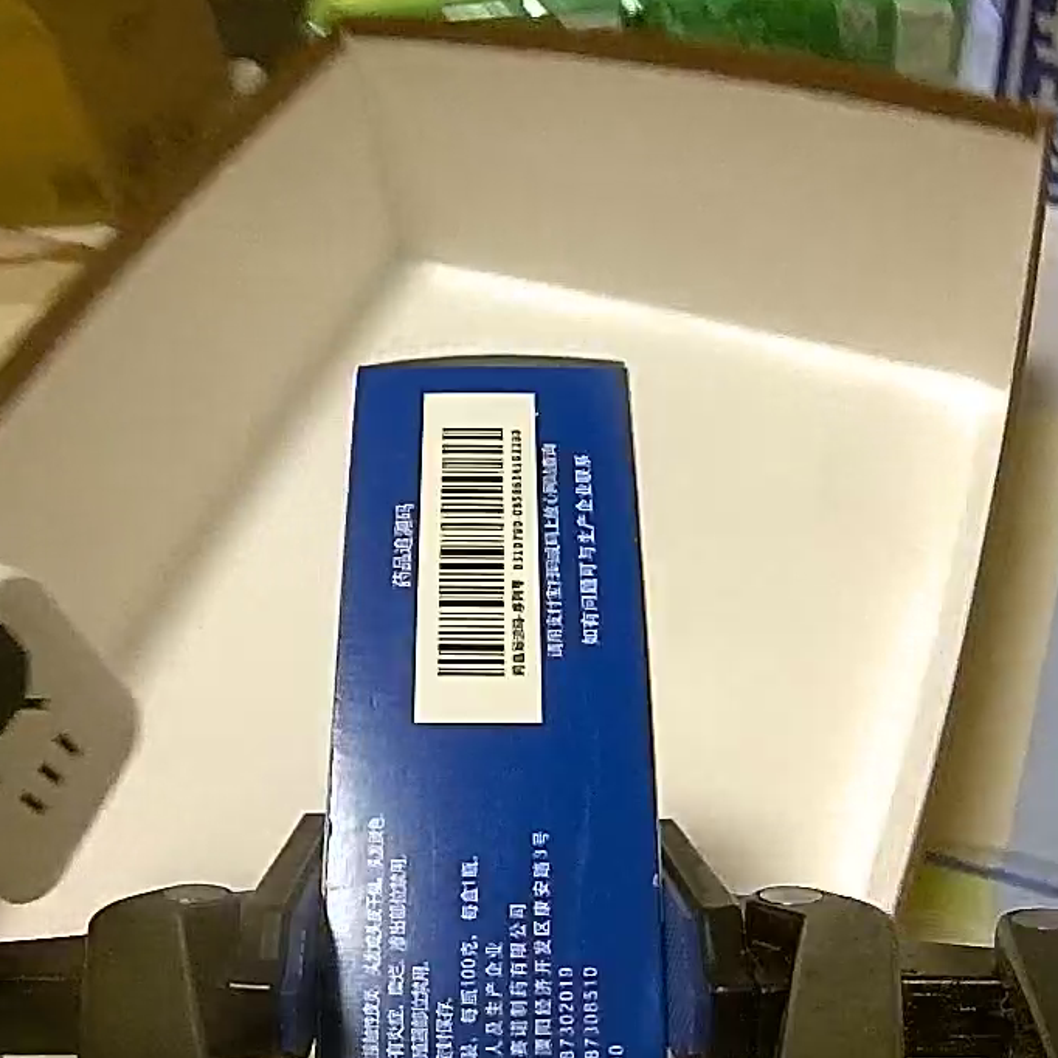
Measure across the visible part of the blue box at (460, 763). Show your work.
Physical size ≈ 3.2 cm
Opposite edges: (332, 763), (652, 763)
Apparent size = 652 - 332 = 320 px
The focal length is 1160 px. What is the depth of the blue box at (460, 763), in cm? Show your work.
Depth = focal length × physical size / apparent size = 1160 × 3.2 / 320 = 11.6 cm
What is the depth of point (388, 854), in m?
0.11
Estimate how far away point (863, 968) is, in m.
0.08
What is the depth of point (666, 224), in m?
0.38
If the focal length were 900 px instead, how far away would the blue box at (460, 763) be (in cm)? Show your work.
Depth = focal length × physical size / apparent size = 900 × 3.2 / 320 = 9.0 cm
